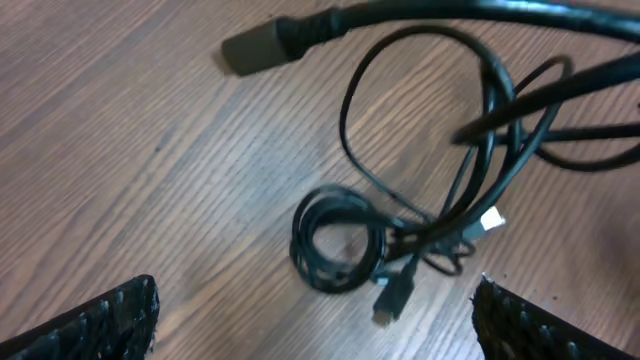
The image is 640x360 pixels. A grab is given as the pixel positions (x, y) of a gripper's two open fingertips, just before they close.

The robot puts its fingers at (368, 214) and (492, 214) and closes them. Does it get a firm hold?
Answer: Yes

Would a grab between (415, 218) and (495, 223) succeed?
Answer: Yes

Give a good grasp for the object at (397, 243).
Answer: [[343, 284], [432, 286]]

